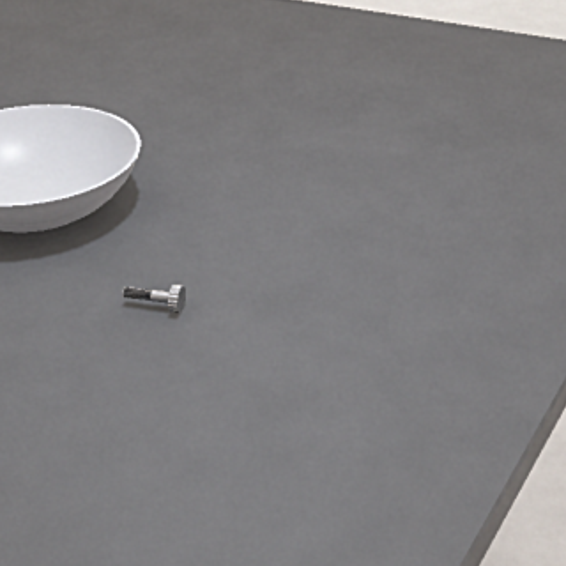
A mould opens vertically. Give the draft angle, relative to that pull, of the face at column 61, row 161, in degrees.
55 deg
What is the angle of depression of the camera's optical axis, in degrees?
32 deg
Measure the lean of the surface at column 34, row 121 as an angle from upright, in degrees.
28 deg
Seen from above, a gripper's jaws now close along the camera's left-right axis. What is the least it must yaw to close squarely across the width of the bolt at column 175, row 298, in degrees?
75 deg
